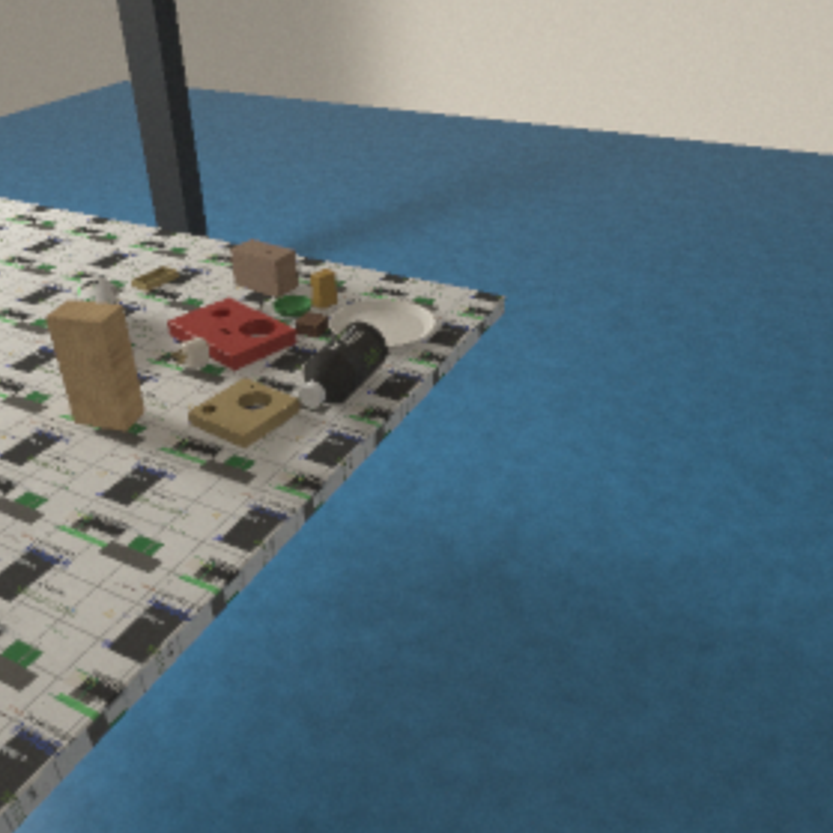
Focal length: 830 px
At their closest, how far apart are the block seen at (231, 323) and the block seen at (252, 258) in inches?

3

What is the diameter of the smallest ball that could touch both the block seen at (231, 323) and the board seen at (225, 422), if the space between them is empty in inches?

2

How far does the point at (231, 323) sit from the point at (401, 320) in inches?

10

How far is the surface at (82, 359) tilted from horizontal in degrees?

90

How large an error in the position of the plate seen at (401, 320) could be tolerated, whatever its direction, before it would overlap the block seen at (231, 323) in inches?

2

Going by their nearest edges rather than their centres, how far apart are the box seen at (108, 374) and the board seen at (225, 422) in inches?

3

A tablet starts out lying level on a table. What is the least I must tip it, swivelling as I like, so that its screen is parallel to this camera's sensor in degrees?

58

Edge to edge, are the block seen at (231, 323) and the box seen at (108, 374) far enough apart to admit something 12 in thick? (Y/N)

N

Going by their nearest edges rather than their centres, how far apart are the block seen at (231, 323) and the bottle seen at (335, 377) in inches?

4

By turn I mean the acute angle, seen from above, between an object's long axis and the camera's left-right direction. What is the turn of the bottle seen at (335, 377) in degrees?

66

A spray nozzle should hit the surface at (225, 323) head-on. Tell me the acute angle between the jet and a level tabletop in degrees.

89

